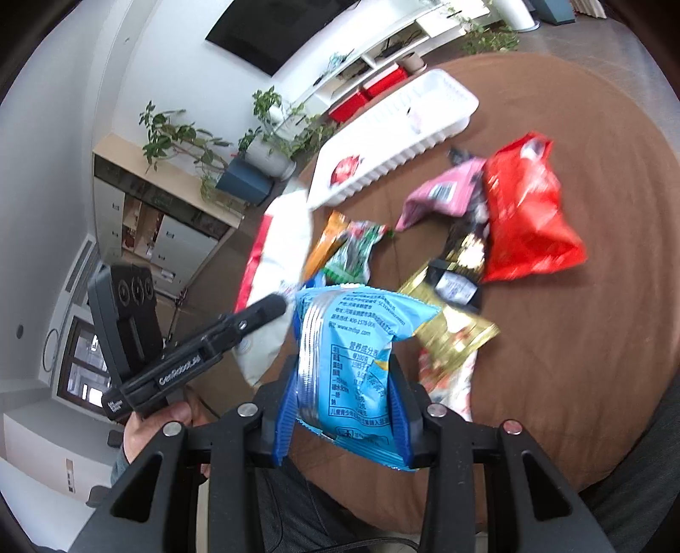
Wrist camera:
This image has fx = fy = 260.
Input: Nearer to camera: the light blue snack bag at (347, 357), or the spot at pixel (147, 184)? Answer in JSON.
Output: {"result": "light blue snack bag at (347, 357)"}
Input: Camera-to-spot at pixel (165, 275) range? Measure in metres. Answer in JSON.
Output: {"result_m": 3.77}
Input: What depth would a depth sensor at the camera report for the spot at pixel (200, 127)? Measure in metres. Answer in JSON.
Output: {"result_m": 1.88}
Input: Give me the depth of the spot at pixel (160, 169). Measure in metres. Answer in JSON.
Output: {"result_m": 2.16}
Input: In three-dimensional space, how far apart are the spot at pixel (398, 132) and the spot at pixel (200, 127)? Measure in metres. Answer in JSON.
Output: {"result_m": 2.58}
